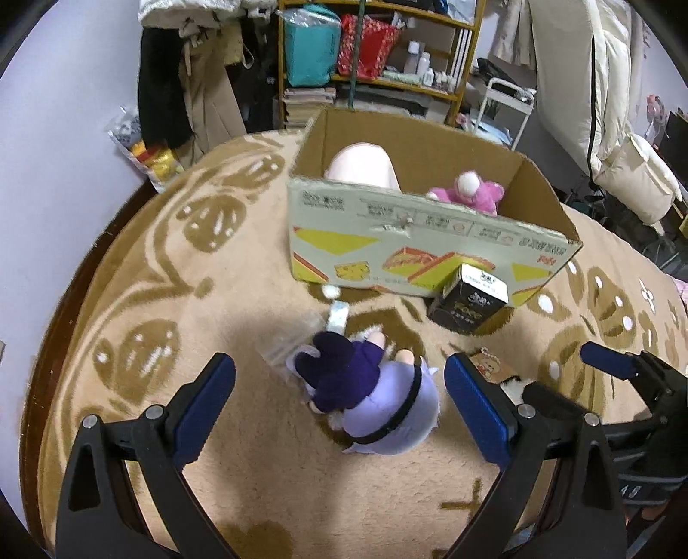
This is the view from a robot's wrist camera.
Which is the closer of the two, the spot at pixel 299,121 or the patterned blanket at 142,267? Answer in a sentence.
The patterned blanket at 142,267 sits closer.

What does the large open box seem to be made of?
Printed cardboard

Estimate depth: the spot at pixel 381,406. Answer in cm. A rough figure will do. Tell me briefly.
14 centimetres.

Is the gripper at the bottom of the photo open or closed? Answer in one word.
Open

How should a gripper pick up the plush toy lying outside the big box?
Close gently around its soft body so the fabric isn't pulled or crushed.

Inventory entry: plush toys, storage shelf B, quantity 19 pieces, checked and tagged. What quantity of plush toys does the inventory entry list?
The entry lists 19 pieces.

